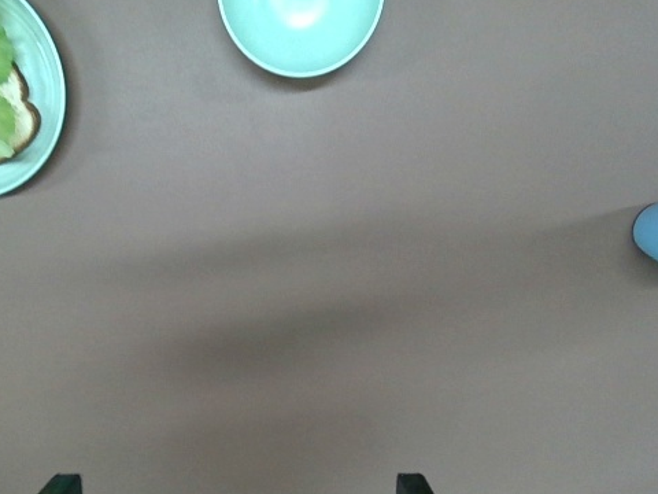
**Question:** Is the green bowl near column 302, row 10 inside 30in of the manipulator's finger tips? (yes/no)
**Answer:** Yes.

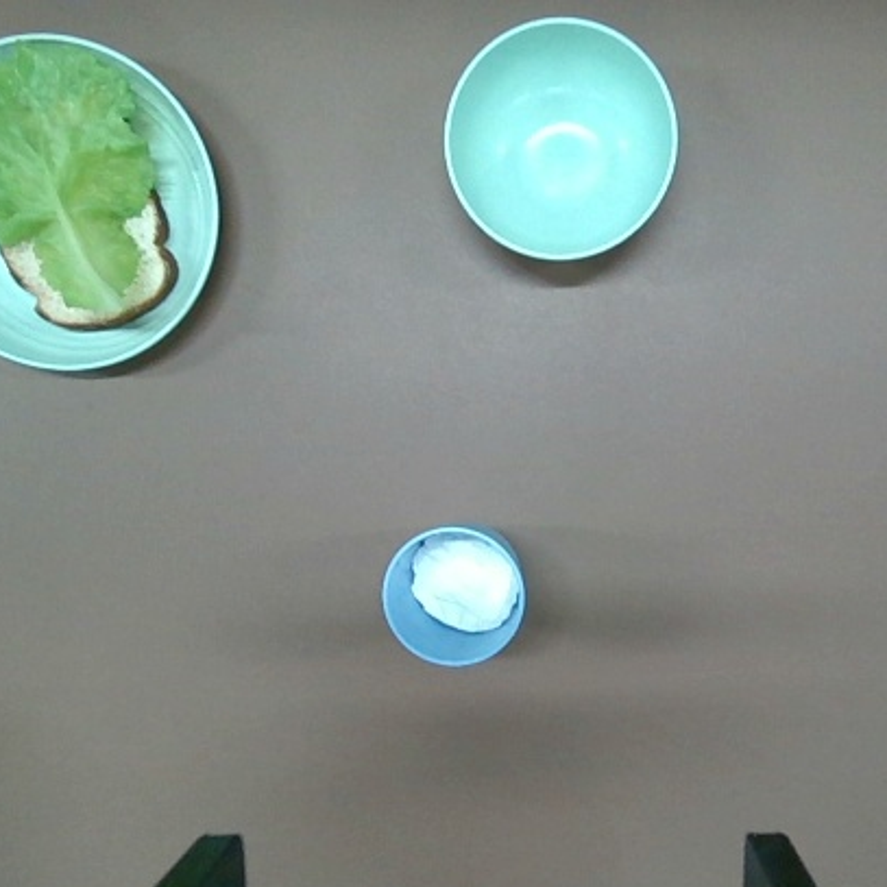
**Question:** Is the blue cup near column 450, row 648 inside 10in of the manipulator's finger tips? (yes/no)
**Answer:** No.

